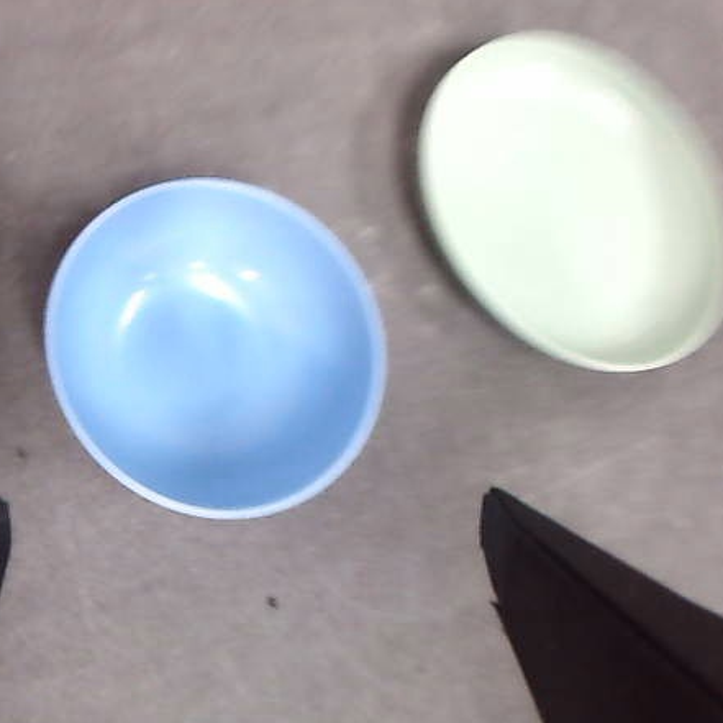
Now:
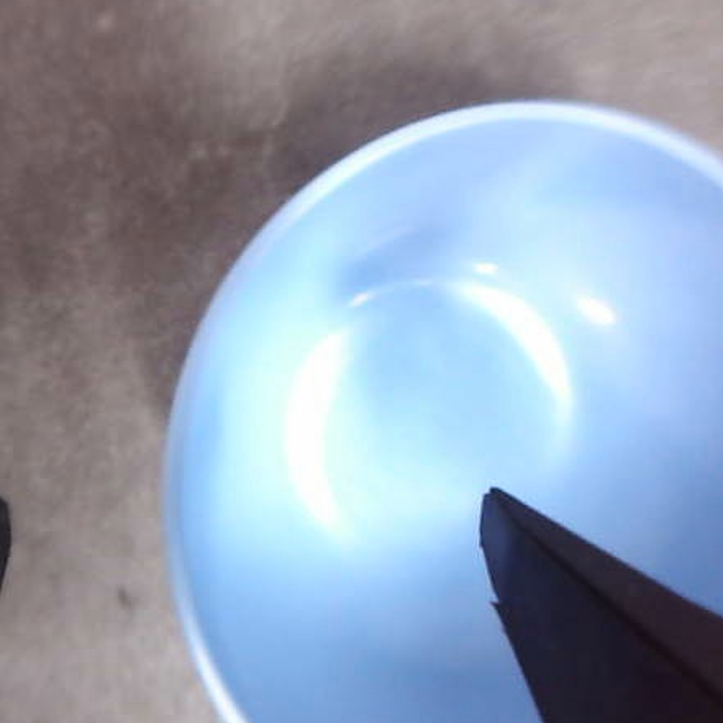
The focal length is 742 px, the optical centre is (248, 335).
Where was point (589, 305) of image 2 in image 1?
[256, 284]
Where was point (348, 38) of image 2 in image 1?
[129, 168]
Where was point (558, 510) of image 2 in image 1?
[254, 389]
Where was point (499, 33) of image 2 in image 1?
[206, 166]
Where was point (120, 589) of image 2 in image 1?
[18, 448]
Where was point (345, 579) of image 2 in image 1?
[143, 427]
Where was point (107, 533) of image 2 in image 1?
[9, 417]
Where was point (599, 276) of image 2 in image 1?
[256, 268]
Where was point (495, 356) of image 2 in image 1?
[216, 315]
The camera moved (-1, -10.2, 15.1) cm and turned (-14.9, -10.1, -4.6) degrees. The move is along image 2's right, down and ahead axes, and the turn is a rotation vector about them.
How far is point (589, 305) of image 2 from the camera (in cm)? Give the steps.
In image 1: (256, 284)
Lens distortion: small
Corrected for the turn = (256, 284) rotated by (14.9, 10.1, 4.6) degrees = (406, 85)
Shift in y = 85 − 305 = -220 px
Pixels from centre = 85 − 335 = -250 px
Depth = (focal length × move down − pixels from centre × move ahead) ÷ shift = (742 × (-10.2) − (-250) × 15.1) ÷ (-220) = (-7568.4 − (-3775)) ÷ (-220) = -3793.4 ÷ (-220) = 17.2 cm
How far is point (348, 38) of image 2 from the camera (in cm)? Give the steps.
In image 1: (129, 168)
Lens distortion: small
Corrected for the turn = (129, 168) rotated by (14.9, 10.1, 4.6) degrees = (279, -54)
Shift in y = -54 − 38 = -92 px
Pixels from centre = -54 − 335 = -389 px
Depth = (focal length × move down − pixels from centre × move ahead) ÷ shift = (742 × (-10.2) − (-389) × 15.1) ÷ (-92) = (-7568.4 − (-5873.9)) ÷ (-92) = -1694.5 ÷ (-92) = 18.4 cm
